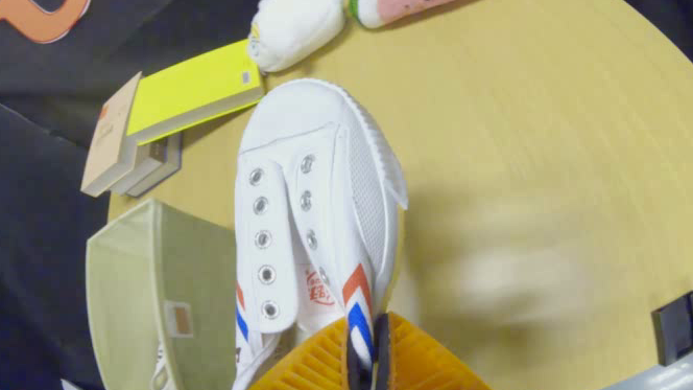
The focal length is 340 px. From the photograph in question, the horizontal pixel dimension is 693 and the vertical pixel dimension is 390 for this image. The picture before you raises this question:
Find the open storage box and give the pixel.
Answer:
(151, 306)

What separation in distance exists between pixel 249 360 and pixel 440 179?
0.962 ft

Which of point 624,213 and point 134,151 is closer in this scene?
point 624,213

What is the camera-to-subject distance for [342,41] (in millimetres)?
520

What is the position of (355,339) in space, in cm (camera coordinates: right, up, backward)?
(0.3, -6.3, -11.8)

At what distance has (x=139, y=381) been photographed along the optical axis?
32.8 cm

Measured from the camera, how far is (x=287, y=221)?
14.3 centimetres

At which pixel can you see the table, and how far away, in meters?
(579, 109), 0.292 meters

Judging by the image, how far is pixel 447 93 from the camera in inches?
15.41

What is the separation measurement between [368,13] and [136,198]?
0.612 metres

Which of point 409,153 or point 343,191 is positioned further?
point 409,153

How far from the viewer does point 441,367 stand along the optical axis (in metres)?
0.097

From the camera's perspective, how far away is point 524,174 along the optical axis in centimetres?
30.7

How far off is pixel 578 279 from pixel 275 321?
265mm

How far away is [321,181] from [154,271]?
0.234 metres

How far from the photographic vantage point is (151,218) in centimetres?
30.2

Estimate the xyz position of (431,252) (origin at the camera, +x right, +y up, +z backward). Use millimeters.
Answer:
(86, -68, -334)

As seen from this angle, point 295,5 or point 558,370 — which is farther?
point 295,5

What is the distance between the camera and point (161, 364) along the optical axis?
1.217ft
